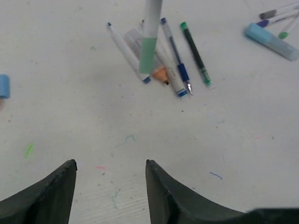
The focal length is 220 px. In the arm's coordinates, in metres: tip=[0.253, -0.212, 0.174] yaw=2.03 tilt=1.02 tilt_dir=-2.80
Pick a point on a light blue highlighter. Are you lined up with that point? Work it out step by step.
Light blue highlighter: at (271, 41)
Where the gripper would land, going straight down: (92, 164)
Gap right in the picture ≈ 0.318 m
Gap up in the picture ≈ 0.223 m
Picture right, in the arm's axes = (cos(yaw), sin(yaw)) = (cos(2.03), sin(2.03)) = (-0.443, 0.896)
Picture up, in the arm's axes = (-sin(yaw), cos(yaw)) = (-0.896, -0.443)
Move = gap right * picture right + gap up * picture up = 0.318 * (-0.443, 0.896) + 0.223 * (-0.896, -0.443) = (-0.341, 0.186) m
Goal = tip + move = (0.253, -0.212) + (-0.341, 0.186) = (-0.088, -0.026) m
Length of the move = sqrt((-0.341)^2 + 0.186^2) = 0.388 m
Lined up (within 0.02 m)? 0.388 >= 0.02, so no
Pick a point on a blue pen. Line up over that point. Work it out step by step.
Blue pen: at (175, 56)
Where the gripper would land, going straight down: (92, 164)
Gap right in the picture ≈ 0.130 m
Gap up in the picture ≈ 0.175 m
Picture right, in the arm's axes = (cos(yaw), sin(yaw)) = (cos(2.03), sin(2.03)) = (-0.443, 0.896)
Picture up, in the arm's axes = (-sin(yaw), cos(yaw)) = (-0.896, -0.443)
Move = gap right * picture right + gap up * picture up = 0.130 * (-0.443, 0.896) + 0.175 * (-0.896, -0.443) = (-0.214, 0.039) m
Goal = tip + move = (0.253, -0.212) + (-0.214, 0.039) = (0.039, -0.173) m
Length of the move = sqrt((-0.214)^2 + 0.039^2) = 0.218 m
Lined up to begin with (within 0.02 m)? 0.218 >= 0.02, so no
